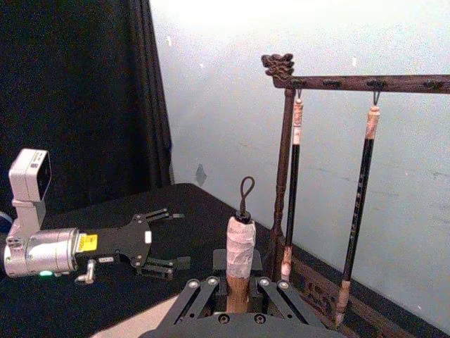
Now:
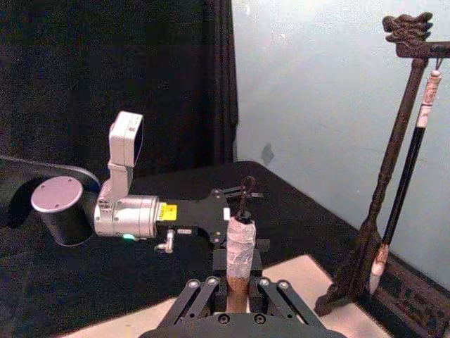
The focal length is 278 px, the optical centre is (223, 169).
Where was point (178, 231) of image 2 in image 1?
[99, 260]
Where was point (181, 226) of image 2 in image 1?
[102, 255]
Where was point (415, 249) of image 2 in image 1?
[327, 248]
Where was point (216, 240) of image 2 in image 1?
[137, 264]
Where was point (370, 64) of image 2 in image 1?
[273, 90]
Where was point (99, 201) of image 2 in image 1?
[8, 240]
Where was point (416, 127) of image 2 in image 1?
[293, 144]
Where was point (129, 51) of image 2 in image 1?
[51, 83]
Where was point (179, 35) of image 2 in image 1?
[104, 66]
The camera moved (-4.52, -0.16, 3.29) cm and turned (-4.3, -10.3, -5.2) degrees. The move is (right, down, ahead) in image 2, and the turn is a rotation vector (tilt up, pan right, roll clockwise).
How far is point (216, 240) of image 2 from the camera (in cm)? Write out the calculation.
Same point in image 1: (137, 264)
Lens distortion: small
Without the rotation = (137, 264) rotated by (4.3, 10.3, 5.2) degrees = (184, 233)
Parallax in x = 184 - 216 = -32 px
Pixels from centre = 184 - 223 = -39 px
Depth = (focal length · move right - pixels from centre · move ahead) / parallax = (278 · (-4.52) - (-39) · 3.29) / (-32) = (-1256.56 - (-128.31)) / (-32) = -1128.25 / (-32) = 35.3 cm
